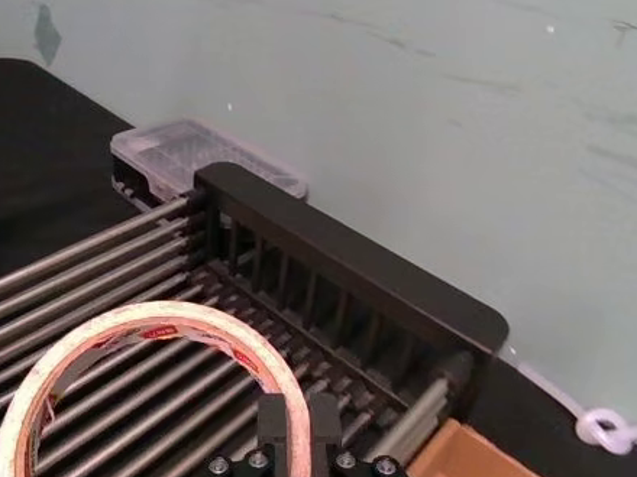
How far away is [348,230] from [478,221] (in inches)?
3.51

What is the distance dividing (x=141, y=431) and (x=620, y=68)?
0.30 m

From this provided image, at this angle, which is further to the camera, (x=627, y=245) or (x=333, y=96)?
(x=333, y=96)

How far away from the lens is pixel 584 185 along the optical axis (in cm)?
31.4

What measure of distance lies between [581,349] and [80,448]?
0.29 metres

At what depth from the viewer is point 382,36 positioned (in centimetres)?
36.6

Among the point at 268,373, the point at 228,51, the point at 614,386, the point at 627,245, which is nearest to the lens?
the point at 268,373

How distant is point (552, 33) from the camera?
29.7 centimetres

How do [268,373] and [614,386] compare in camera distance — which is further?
[614,386]

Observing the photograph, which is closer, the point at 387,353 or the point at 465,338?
the point at 465,338

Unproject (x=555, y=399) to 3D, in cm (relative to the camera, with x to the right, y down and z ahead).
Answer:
(14.8, 10.1, 36.8)

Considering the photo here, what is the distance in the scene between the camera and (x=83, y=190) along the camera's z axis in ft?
1.63

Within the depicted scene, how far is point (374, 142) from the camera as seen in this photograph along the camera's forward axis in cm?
40.2

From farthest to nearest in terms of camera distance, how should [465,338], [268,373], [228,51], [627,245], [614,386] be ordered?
[228,51]
[614,386]
[627,245]
[465,338]
[268,373]

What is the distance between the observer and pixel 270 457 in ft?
0.51

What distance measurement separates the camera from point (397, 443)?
0.779 ft

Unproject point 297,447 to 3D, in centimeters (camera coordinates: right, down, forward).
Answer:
(-0.7, 6.3, 17.3)

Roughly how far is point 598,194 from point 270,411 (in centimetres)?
22.9

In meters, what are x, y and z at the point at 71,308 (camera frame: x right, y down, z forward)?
(-0.148, 0.042, 0.332)

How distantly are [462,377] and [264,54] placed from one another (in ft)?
0.97

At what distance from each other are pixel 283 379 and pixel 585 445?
244 mm

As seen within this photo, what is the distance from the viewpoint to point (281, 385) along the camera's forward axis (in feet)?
0.59

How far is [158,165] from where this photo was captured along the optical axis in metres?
0.46
